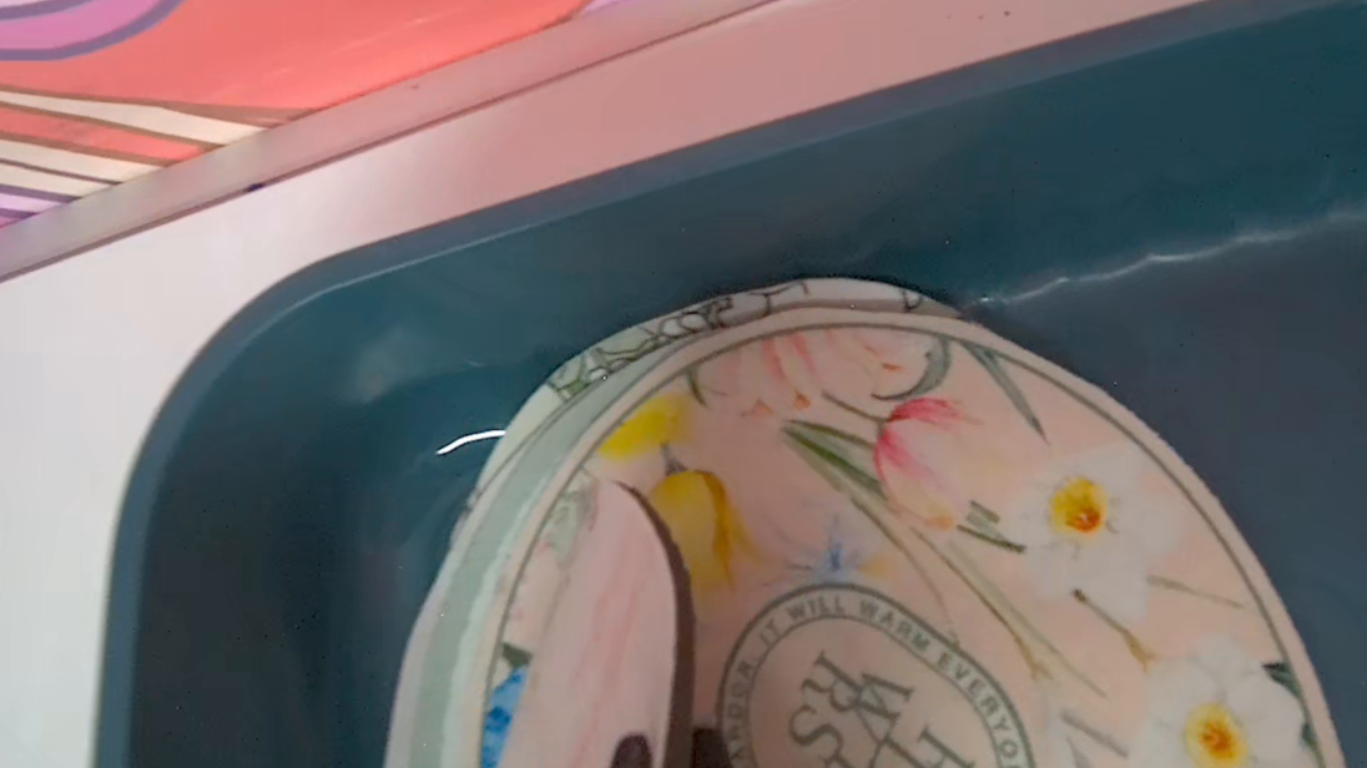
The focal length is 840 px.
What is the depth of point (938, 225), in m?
0.196
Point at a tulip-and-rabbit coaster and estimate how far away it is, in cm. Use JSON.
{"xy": [983, 668], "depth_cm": 16.0}
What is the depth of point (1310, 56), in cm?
16.9
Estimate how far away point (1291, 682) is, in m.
0.149
